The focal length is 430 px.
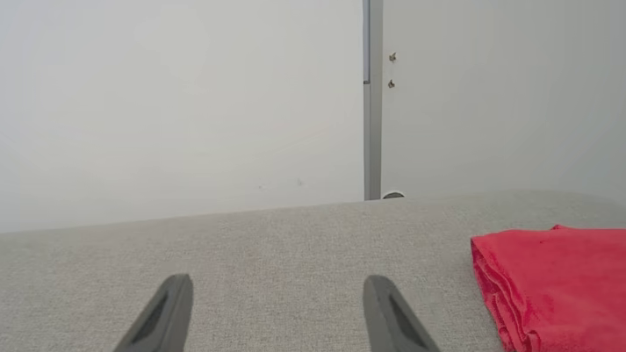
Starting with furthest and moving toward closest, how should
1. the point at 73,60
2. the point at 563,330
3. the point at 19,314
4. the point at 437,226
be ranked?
the point at 73,60, the point at 437,226, the point at 19,314, the point at 563,330

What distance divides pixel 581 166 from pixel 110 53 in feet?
2.511

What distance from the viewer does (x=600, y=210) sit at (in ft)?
1.471

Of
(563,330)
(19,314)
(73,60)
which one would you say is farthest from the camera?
(73,60)

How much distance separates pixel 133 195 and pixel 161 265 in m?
0.337

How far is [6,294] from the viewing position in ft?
1.111

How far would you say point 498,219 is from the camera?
0.429 metres

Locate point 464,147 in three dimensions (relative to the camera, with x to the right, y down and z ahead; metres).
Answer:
(0.249, -0.046, 0.744)

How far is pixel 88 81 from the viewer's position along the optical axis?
597mm

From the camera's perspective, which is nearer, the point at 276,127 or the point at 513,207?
the point at 513,207

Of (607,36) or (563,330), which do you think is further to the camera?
(607,36)

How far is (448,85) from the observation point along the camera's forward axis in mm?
703

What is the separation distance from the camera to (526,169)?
762 millimetres

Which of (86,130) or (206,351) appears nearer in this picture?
(206,351)

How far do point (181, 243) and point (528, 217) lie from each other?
1.111 feet

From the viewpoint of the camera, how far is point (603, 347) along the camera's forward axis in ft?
0.763

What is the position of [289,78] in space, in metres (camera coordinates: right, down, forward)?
(-0.034, -0.135, 0.614)

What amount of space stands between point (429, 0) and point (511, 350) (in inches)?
20.66

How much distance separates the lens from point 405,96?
2.317 feet

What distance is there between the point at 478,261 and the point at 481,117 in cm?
44.1

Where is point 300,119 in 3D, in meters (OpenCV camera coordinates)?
(-0.019, -0.080, 0.637)

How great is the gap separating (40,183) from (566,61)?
83.6 centimetres

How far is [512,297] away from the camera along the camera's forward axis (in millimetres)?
283
